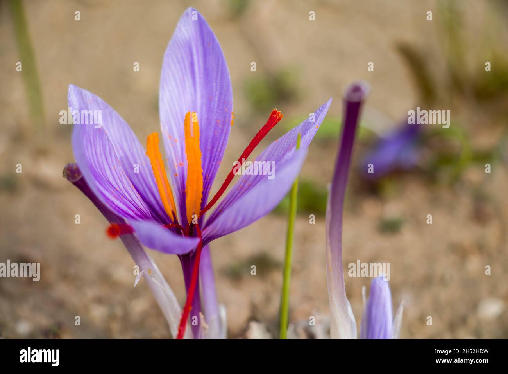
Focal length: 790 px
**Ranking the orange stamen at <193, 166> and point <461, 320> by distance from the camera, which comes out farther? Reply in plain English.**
My answer is point <461, 320>.

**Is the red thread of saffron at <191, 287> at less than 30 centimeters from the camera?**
yes

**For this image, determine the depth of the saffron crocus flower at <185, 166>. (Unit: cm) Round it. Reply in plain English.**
I'd say 15 centimeters.

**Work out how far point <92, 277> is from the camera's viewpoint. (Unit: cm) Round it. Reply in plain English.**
Maybe 22 centimeters.

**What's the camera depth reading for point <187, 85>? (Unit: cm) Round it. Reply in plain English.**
Around 15 centimeters.

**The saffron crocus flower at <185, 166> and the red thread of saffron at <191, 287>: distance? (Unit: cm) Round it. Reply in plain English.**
3 centimeters

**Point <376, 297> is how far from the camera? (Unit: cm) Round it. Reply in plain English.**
About 15 centimeters.

